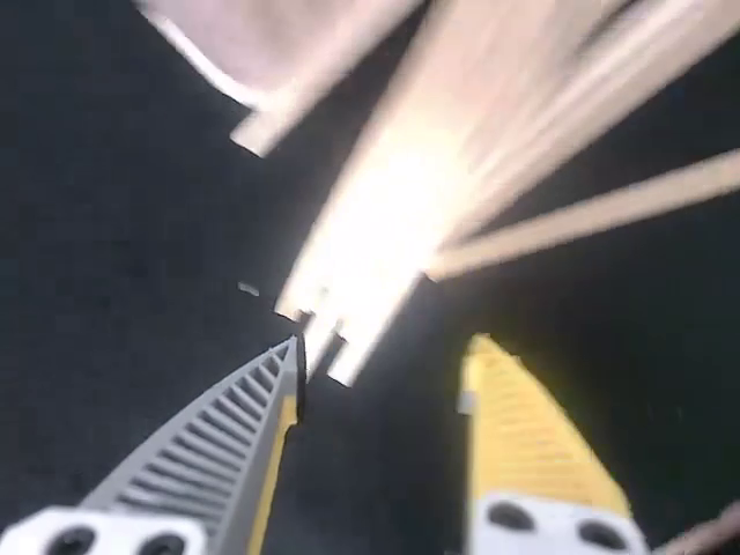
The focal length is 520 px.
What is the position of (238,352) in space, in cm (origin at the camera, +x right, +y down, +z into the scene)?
(-4.7, 3.3, 21.1)

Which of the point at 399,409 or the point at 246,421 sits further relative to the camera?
the point at 399,409

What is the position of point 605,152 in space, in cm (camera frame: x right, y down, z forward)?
(9.3, -4.4, 19.7)

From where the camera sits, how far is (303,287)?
0.678 feet

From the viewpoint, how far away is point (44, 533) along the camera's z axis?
0.222 feet

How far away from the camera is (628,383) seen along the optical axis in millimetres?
204

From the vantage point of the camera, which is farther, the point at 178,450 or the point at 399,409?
the point at 399,409

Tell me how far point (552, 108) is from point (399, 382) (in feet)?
0.39

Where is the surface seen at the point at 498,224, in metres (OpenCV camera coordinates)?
(0.054, -0.017, 0.201)

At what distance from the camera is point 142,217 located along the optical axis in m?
0.21

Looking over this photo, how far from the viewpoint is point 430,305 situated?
20.6cm

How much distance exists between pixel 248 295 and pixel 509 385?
12.6 centimetres

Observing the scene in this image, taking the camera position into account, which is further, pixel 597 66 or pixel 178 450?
pixel 597 66

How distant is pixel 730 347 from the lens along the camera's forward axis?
0.656 ft

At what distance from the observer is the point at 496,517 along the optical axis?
0.08 metres

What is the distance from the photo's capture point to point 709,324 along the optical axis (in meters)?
0.20

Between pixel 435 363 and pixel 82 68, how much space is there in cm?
18.1

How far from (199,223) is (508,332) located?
128 mm

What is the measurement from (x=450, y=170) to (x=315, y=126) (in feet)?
0.18

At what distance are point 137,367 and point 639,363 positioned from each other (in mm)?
198

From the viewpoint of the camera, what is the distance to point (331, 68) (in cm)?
19.9
